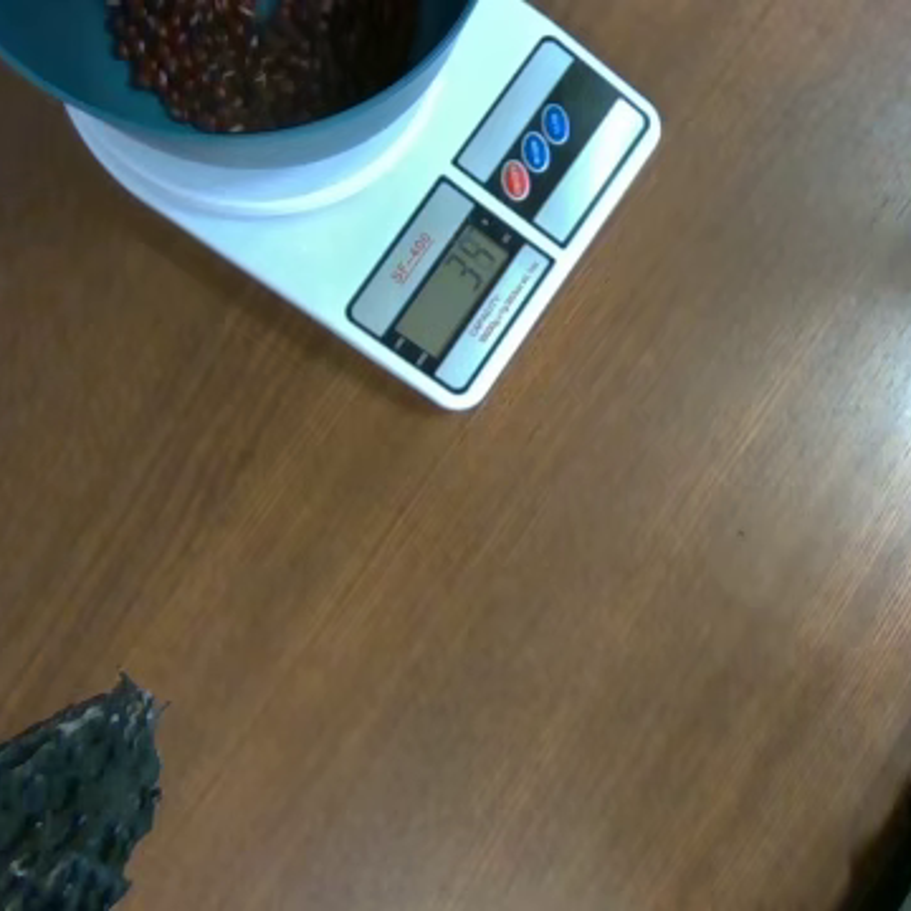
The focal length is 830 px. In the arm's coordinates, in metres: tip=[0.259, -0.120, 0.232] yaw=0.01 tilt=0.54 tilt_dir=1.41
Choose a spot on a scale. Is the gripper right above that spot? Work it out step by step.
Scale: at (416, 236)
Spot straight below the gripper: (485, 581)
Offset right in the picture ≈ -0.030 m
Offset up in the picture ≈ 0.134 m
Picture right, in the arm's axes = (cos(yaw), sin(yaw)) = (cos(0.01), sin(0.01)) = (1.000, 0.010)
Picture up, in the arm's axes = (-sin(yaw), cos(yaw)) = (-0.010, 1.000)
Move = offset right × picture right + offset up × picture up = -0.030 × (1.000, 0.010) + 0.134 × (-0.010, 1.000) = (-0.031, 0.134) m
Target = tip + move = (0.259, -0.120) + (-0.031, 0.134) = (0.228, 0.014) m
Distance to move = √((-0.031)² + 0.134²) = 0.138 m
Lined up (within 0.02 m)? 0.138 ≥ 0.02, so no
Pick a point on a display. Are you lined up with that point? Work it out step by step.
Display: at (474, 261)
Spot straight below the gripper: (485, 581)
Offset right in the picture ≈ -0.007 m
Offset up in the picture ≈ 0.126 m
Picture right, in the arm's axes = (cos(yaw), sin(yaw)) = (cos(0.01), sin(0.01)) = (1.000, 0.010)
Picture up, in the arm's axes = (-sin(yaw), cos(yaw)) = (-0.010, 1.000)
Move = offset right × picture right + offset up × picture up = -0.007 × (1.000, 0.010) + 0.126 × (-0.010, 1.000) = (-0.008, 0.126) m
Target = tip + move = (0.259, -0.120) + (-0.008, 0.126) = (0.251, 0.006) m
Distance to move = √((-0.008)² + 0.126²) = 0.126 m
Lined up (within 0.02 m)? 0.126 ≥ 0.02, so no
